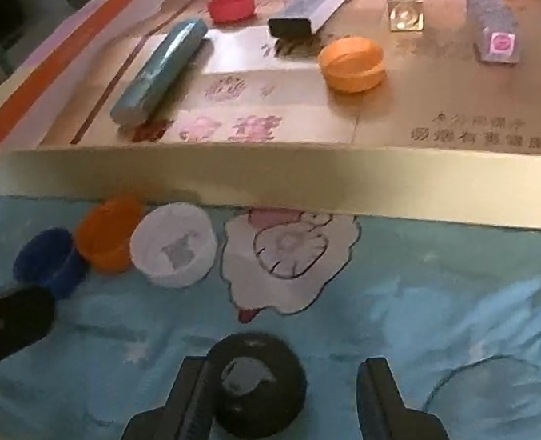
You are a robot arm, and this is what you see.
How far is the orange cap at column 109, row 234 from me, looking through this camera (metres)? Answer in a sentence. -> Looking through the camera, the orange cap at column 109, row 234 is about 0.184 m away.
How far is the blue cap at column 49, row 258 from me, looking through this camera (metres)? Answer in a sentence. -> Looking through the camera, the blue cap at column 49, row 258 is about 0.185 m away.
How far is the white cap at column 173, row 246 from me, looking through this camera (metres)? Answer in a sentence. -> Looking through the camera, the white cap at column 173, row 246 is about 0.171 m away.
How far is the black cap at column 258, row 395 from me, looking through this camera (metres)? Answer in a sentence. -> Looking through the camera, the black cap at column 258, row 395 is about 0.125 m away.
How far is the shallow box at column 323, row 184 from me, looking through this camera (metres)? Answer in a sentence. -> Looking through the camera, the shallow box at column 323, row 184 is about 0.165 m away.
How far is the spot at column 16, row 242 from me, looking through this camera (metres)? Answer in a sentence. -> Looking through the camera, the spot at column 16, row 242 is about 0.207 m away.
